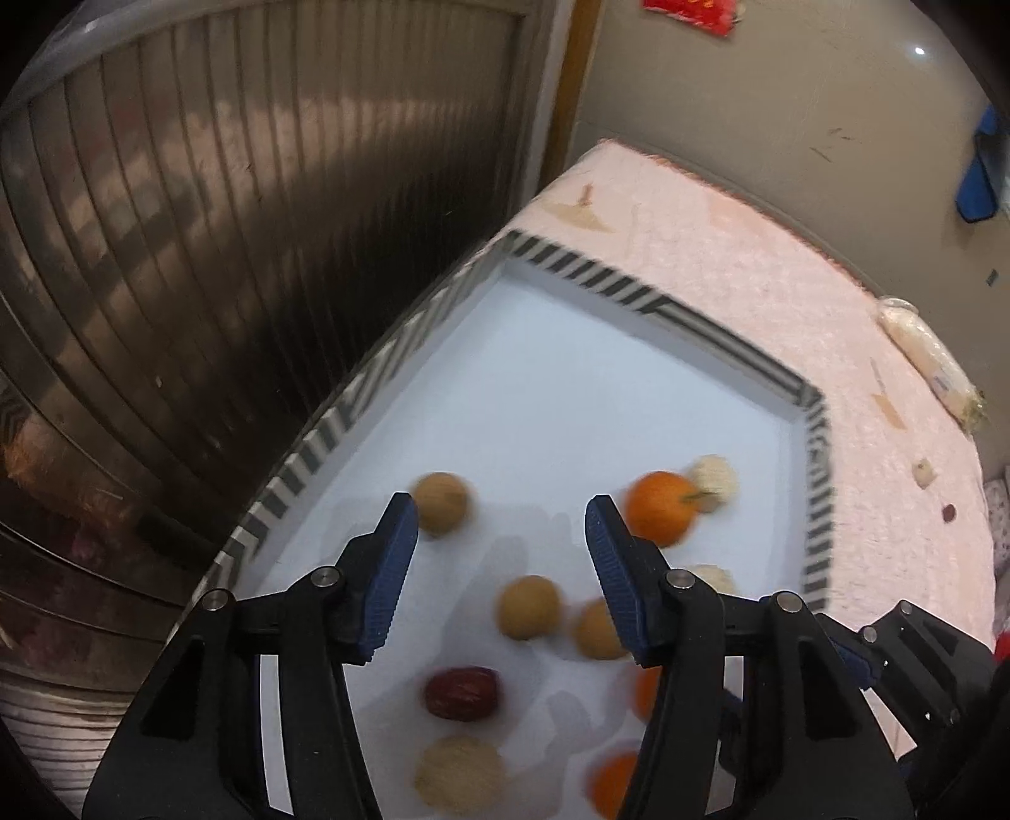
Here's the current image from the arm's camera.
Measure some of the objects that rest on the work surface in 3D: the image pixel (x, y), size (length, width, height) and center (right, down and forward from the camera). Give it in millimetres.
- white striped tray: [398, 351], [248, 232, 35], [54, 29, 153] mm

